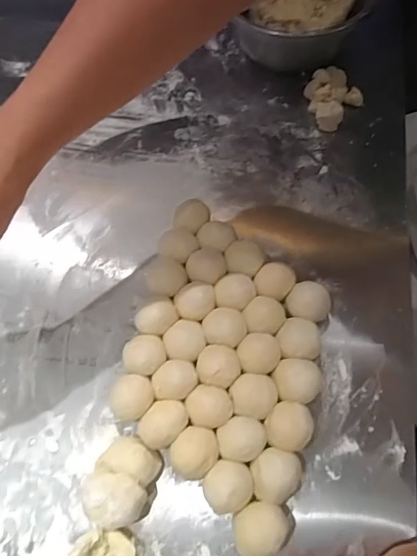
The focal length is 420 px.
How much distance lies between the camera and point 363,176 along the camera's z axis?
51.5 centimetres

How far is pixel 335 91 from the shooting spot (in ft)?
1.78

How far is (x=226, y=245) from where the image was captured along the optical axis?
17.47 inches

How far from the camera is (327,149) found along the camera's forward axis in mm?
534

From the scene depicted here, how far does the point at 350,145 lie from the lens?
1.746 feet

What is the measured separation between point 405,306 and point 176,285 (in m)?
0.24

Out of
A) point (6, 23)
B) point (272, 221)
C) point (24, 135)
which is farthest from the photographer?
point (6, 23)

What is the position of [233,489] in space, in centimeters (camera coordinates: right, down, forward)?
(2.1, 17.4, 34.3)

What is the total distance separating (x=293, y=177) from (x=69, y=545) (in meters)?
0.46

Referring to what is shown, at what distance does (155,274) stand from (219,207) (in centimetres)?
13.2

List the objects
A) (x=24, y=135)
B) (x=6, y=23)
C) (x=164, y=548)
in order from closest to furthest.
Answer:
1. (x=24, y=135)
2. (x=164, y=548)
3. (x=6, y=23)

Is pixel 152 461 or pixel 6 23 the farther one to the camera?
pixel 6 23

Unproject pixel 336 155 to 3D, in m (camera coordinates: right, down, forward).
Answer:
(0.162, -0.155, 0.528)

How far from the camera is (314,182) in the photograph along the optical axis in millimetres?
515

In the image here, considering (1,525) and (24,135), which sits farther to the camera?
(1,525)

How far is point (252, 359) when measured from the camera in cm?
39.9

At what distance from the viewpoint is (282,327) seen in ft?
1.34

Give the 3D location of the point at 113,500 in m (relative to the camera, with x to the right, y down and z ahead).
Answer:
(-0.080, 0.186, 0.348)

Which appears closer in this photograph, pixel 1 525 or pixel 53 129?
pixel 53 129

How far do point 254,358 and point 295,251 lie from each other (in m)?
0.14

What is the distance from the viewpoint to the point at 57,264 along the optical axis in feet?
1.59

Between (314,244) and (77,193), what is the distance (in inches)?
11.53

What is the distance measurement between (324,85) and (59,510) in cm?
57.0
